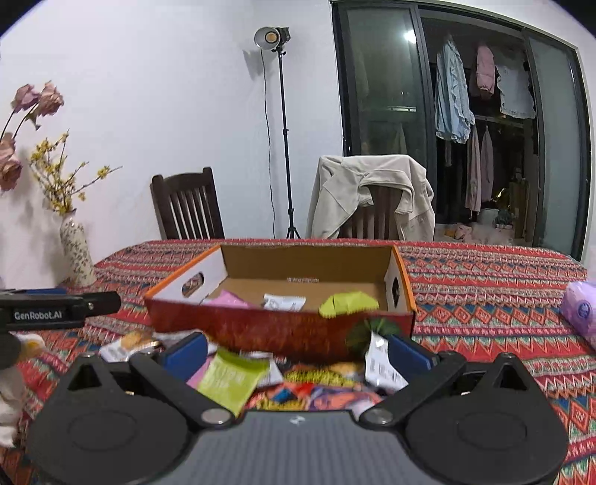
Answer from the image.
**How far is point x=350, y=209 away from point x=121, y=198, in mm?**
Around 919 millimeters.

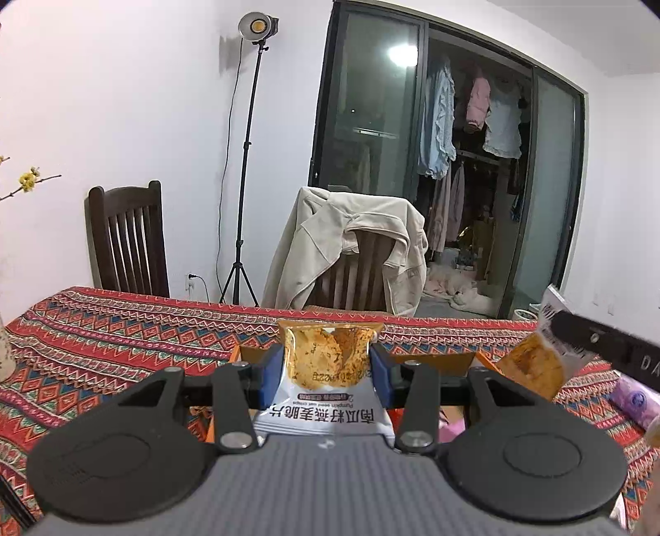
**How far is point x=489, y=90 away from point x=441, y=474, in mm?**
Around 2992 millimeters.

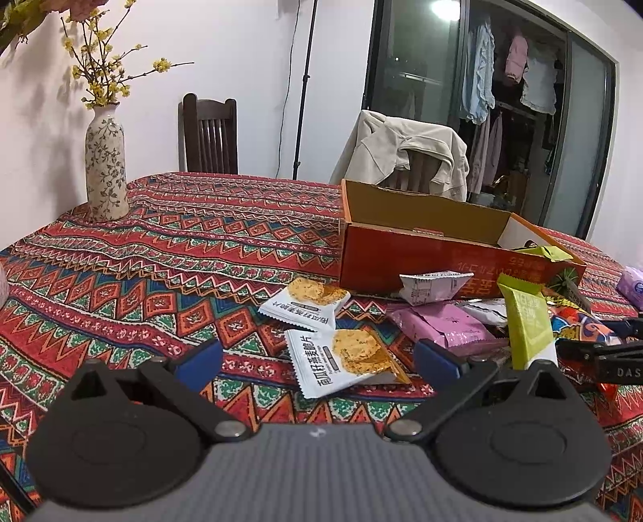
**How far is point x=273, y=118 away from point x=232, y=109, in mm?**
Around 545 millimeters.

